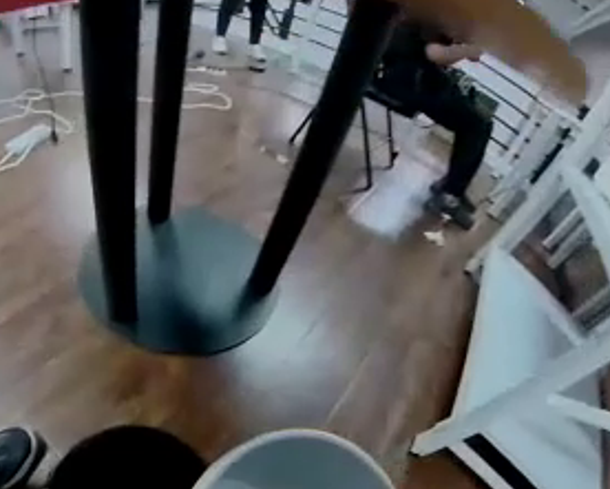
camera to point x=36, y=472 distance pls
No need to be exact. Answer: It's roughly 14 in from the lens.
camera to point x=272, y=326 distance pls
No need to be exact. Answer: It's roughly 33 in from the lens.
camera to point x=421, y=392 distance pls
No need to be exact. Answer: It's roughly 34 in from the lens.
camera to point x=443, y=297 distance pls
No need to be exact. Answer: It's roughly 49 in from the lens.
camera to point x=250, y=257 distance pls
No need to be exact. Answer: It's roughly 38 in from the lens.
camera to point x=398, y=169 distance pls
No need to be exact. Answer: It's roughly 78 in from the lens.
